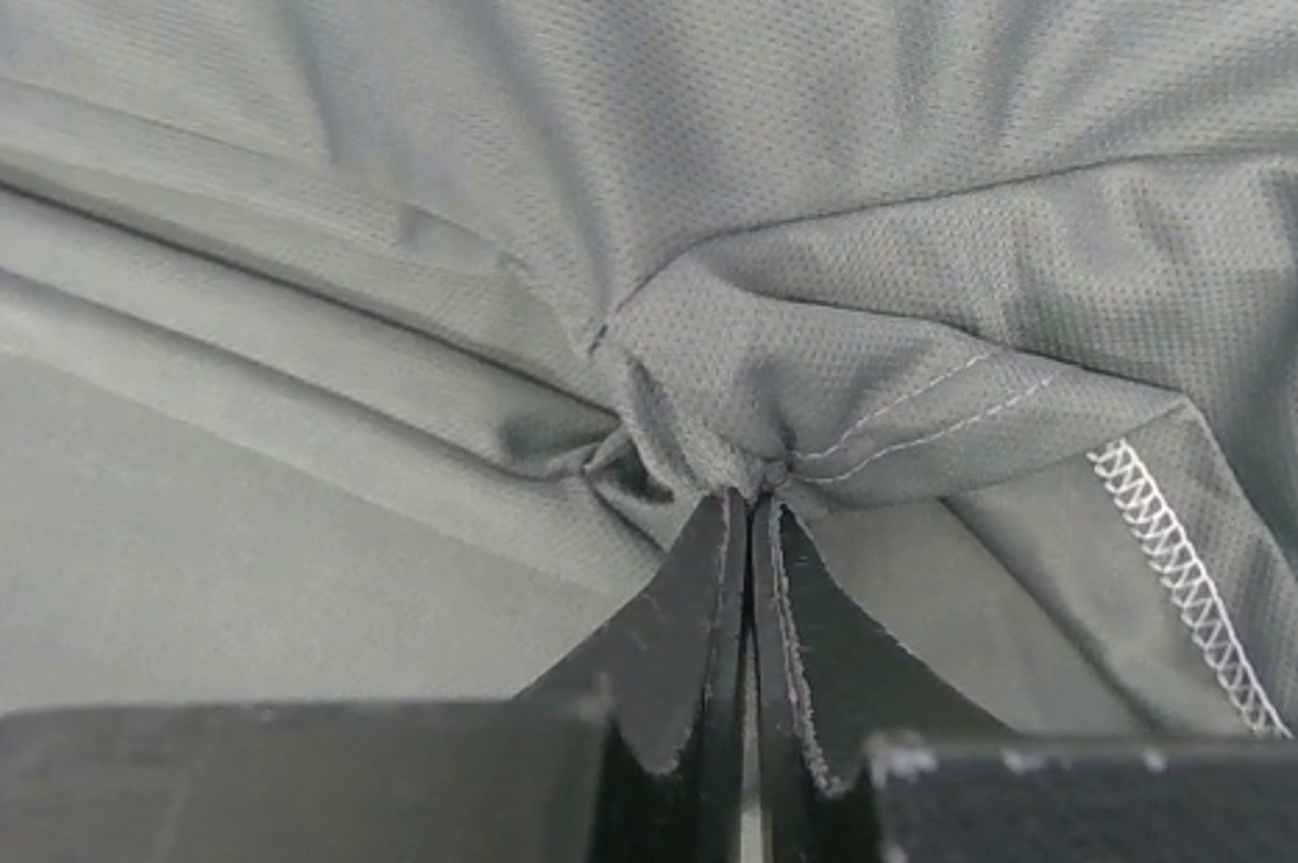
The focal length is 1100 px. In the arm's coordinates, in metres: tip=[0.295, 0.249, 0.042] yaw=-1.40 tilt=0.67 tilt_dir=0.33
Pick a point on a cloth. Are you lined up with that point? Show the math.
Cloth: at (438, 140)
Spot straight below the gripper: (762, 492)
Error right in the image ≈ -0.048 m
Error up in the image ≈ 0.052 m
Image right, in the arm's axes = (cos(yaw), sin(yaw)) = (cos(-1.40), sin(-1.40)) = (0.170, -0.985)
Image up, in the arm's axes = (-sin(yaw), cos(yaw)) = (0.985, 0.170)
Move = error right × image right + error up × image up = -0.048 × (0.170, -0.985) + 0.052 × (0.985, 0.170) = (0.043, 0.056) m
New position = tip + move = (0.295, 0.249) + (0.043, 0.056) = (0.338, 0.305) m
Distance to move = √(0.043² + 0.056²) = 0.071 m
Lined up (within 0.02 m)? 0.071 ≥ 0.02, so no
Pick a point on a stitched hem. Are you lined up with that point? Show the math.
Stitched hem: at (1132, 485)
Spot straight below the gripper: (762, 492)
Error right in the image ≈ 0.055 m
Error up in the image ≈ 0.002 m
Image right, in the arm's axes = (cos(yaw), sin(yaw)) = (cos(-1.40), sin(-1.40)) = (0.170, -0.985)
Image up, in the arm's axes = (-sin(yaw), cos(yaw)) = (0.985, 0.170)
Move = error right × image right + error up × image up = 0.055 × (0.170, -0.985) + 0.002 × (0.985, 0.170) = (0.011, -0.054) m
New position = tip + move = (0.295, 0.249) + (0.011, -0.054) = (0.306, 0.195) m
Distance to move = √(0.011² + (-0.054)²) = 0.055 m
Lined up (within 0.02 m)? 0.055 ≥ 0.02, so no
